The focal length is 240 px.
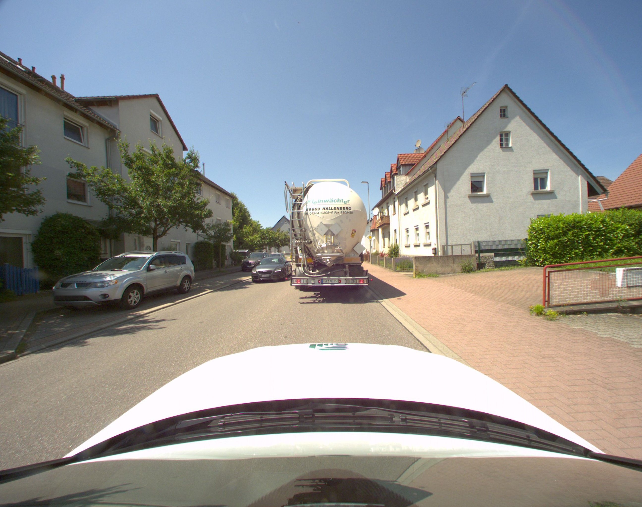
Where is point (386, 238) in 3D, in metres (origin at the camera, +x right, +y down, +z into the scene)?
(7.62, -1.76, 30.28)

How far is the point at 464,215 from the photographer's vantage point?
1547 cm

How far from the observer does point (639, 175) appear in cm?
2099

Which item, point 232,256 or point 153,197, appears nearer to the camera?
point 153,197

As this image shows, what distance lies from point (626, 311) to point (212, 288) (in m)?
12.8

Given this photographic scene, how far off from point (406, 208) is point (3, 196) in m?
22.7

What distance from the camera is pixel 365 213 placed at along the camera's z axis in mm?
7482

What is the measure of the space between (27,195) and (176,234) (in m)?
12.3

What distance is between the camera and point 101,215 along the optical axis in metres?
12.5

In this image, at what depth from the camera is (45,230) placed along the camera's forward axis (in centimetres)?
964

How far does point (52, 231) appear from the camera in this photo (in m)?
9.63

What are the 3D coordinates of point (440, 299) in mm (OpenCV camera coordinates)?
(3242, 1326, 6776)

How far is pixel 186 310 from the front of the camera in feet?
22.4

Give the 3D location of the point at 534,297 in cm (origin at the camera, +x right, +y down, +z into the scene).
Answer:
(530, 113, 611)

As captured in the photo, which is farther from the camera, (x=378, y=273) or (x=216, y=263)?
(x=216, y=263)

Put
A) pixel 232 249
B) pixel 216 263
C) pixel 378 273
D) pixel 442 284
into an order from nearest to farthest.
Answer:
pixel 442 284
pixel 378 273
pixel 216 263
pixel 232 249

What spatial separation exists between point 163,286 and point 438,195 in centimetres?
1556

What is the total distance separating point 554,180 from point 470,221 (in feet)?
18.6

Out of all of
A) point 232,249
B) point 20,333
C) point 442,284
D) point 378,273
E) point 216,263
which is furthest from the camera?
point 232,249

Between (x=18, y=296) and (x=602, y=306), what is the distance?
1603 cm

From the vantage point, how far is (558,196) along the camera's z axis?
594 inches

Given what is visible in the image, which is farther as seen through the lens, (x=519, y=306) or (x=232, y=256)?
(x=232, y=256)

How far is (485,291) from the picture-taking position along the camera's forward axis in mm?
7300
